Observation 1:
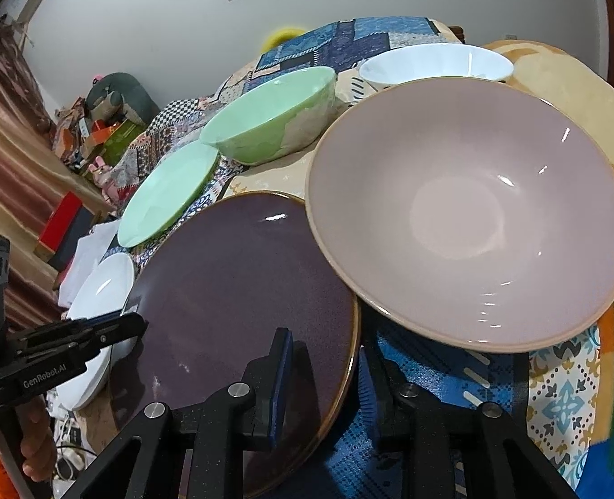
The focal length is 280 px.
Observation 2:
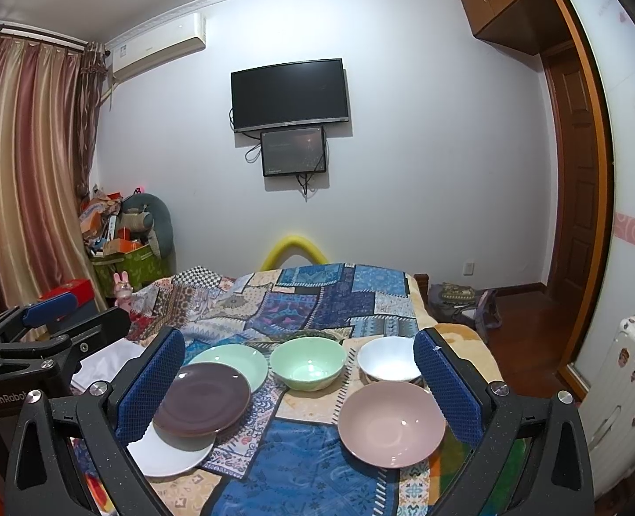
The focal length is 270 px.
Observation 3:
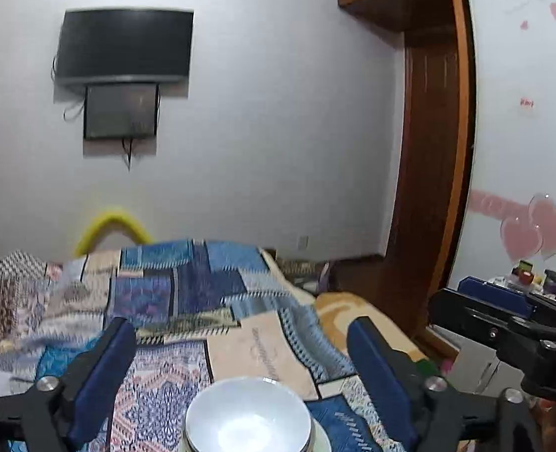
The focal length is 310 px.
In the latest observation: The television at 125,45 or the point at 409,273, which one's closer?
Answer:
television at 125,45
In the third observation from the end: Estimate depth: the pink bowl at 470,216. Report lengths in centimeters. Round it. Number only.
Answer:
14
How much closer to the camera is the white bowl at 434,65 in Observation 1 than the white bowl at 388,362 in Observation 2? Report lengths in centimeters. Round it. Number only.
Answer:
30
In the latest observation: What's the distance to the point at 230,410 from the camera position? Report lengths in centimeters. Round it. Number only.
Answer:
34
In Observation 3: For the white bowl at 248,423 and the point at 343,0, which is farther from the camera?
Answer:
point at 343,0
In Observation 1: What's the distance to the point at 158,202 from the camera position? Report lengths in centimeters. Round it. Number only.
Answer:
35
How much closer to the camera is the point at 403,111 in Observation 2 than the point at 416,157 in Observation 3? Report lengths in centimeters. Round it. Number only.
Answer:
69
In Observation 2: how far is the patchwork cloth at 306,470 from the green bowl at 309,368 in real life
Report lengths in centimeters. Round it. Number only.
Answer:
24
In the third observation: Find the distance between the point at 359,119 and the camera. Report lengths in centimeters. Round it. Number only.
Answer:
217
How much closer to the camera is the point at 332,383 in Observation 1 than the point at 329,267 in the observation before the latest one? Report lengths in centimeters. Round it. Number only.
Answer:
98
